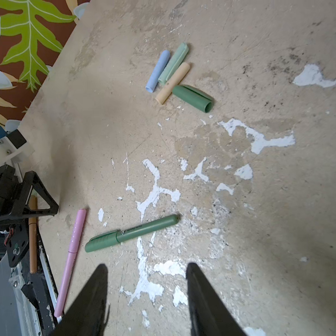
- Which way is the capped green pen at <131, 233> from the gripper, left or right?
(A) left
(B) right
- A
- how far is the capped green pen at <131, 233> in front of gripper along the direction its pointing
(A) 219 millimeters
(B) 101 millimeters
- B
